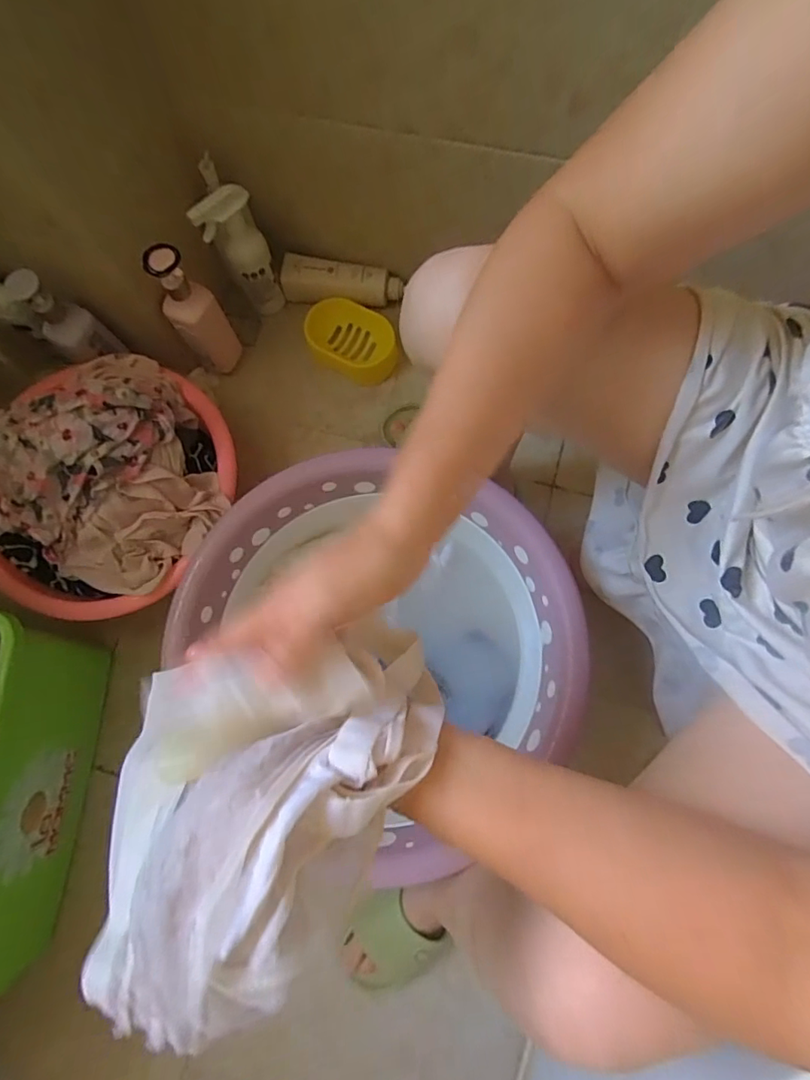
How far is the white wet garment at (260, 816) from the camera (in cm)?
25.9
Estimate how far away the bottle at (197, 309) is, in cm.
77.6
